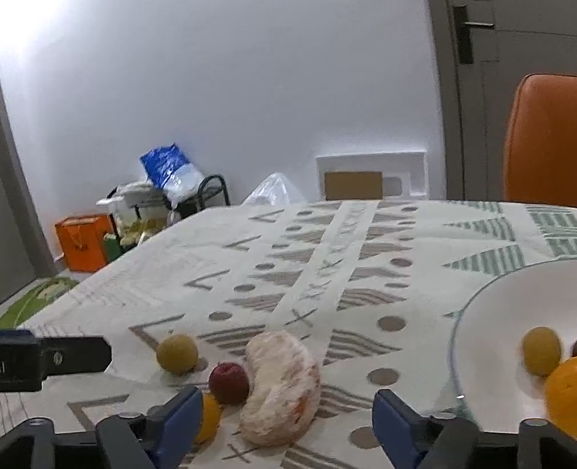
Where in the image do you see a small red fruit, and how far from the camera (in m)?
[228, 382], 0.231 m

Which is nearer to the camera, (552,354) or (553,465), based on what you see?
(553,465)

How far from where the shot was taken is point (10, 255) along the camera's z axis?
2.393m

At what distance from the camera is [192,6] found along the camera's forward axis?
1.726m

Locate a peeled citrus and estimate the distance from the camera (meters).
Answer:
(280,391), 0.214 meters

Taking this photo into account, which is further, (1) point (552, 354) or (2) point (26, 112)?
(2) point (26, 112)

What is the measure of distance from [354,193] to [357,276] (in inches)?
56.22

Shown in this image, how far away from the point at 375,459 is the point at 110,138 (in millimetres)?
2353

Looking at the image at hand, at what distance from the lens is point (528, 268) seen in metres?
0.242

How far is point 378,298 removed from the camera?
0.973 feet

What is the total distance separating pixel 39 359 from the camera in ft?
0.467

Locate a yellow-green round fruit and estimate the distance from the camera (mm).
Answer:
[176, 354], 261 mm

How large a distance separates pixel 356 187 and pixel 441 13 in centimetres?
79.6

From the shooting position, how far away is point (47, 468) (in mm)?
60

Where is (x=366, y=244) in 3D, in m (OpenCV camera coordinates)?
(0.074, 0.009, 0.400)

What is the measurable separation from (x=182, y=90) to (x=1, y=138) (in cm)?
132.7

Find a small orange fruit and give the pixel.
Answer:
[208, 419]

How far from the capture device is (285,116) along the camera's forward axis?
5.863ft

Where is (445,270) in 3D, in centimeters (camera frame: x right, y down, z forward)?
(12.6, 2.7, 32.6)

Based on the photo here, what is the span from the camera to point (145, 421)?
0.297 feet

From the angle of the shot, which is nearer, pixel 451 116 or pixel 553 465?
pixel 553 465
